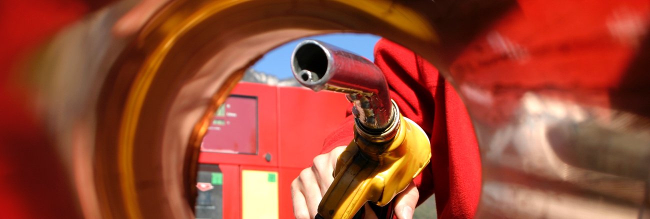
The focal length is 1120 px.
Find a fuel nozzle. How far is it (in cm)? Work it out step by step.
Pixel: (350, 82)
Edge pixels: (299, 43), (398, 121)
Size in the image = √((398 - 299)² + (121 - 43)²) = 126 px
Physical size ≈ 9.0 cm
Distance = focal length × physical size / size in the image = 1120 × 9.0 / 126 = 80.0 cm
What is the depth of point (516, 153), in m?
0.75
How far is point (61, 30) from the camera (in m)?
0.76
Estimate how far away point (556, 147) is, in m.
0.73
